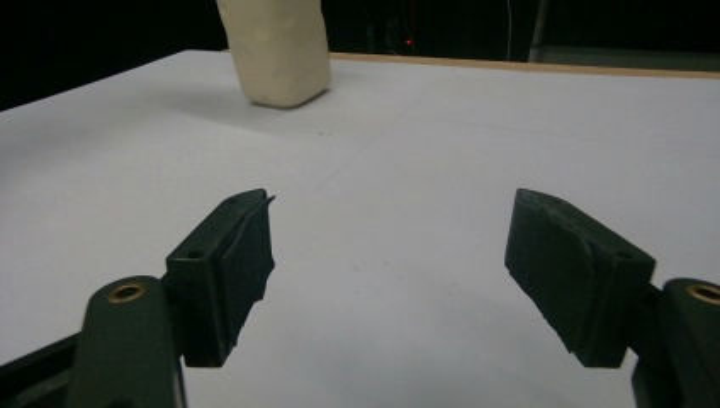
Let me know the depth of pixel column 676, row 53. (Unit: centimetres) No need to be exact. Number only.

126

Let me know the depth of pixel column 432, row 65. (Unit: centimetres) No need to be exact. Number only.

45

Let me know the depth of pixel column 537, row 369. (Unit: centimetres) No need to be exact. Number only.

14

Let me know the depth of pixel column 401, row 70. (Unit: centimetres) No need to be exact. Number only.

45

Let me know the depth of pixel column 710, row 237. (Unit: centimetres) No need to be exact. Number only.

19

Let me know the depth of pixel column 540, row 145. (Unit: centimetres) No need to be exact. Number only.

27

